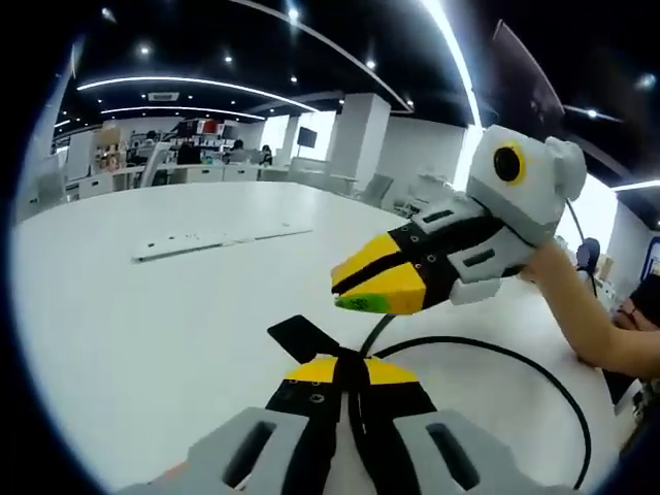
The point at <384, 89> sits 3.372 m from the camera.
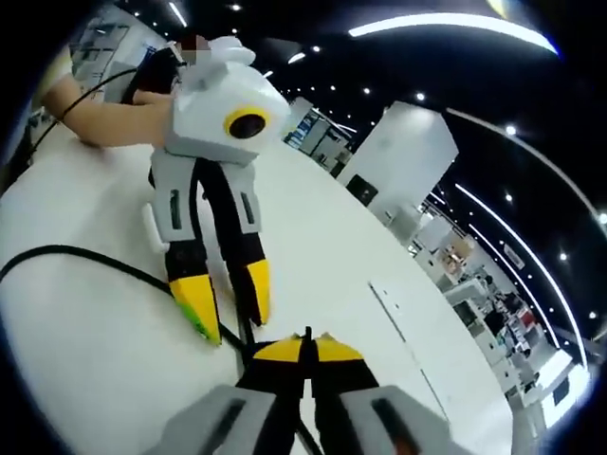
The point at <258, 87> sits 0.090 m from the camera.
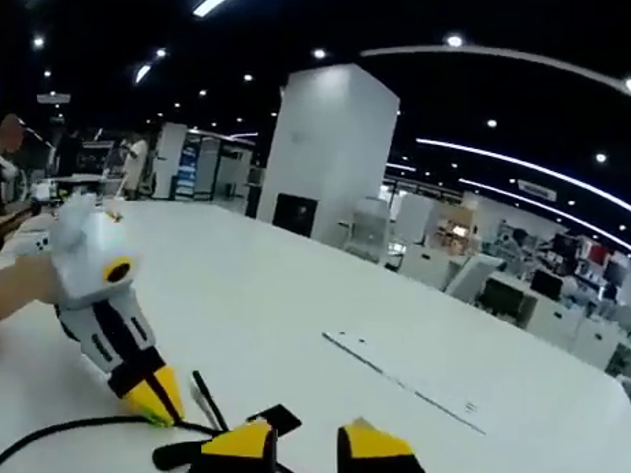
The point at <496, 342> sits 0.551 m from the camera.
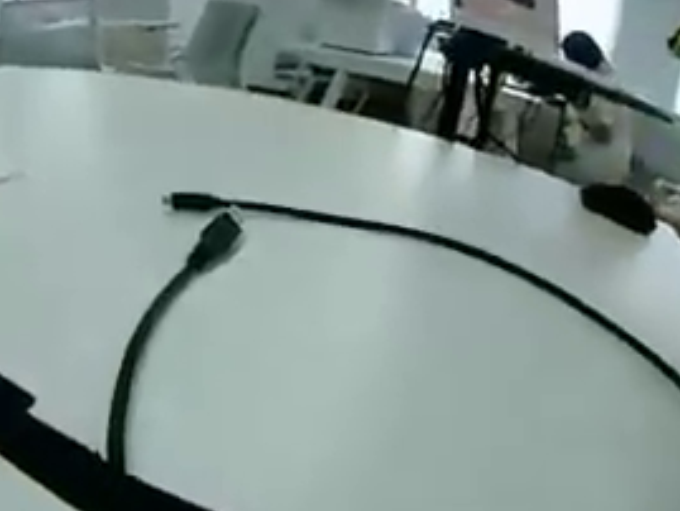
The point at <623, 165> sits 2.233 m from the camera.
